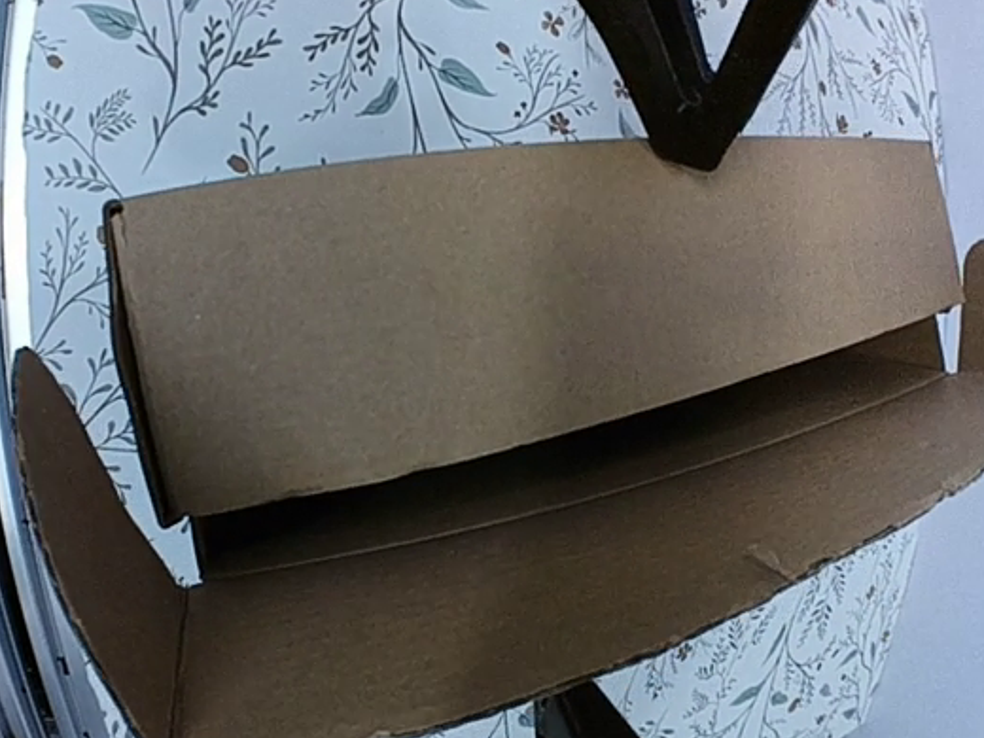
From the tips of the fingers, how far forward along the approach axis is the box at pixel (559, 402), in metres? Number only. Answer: 0.046
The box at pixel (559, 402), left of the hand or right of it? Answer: right
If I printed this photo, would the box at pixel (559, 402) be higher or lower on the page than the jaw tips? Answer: higher
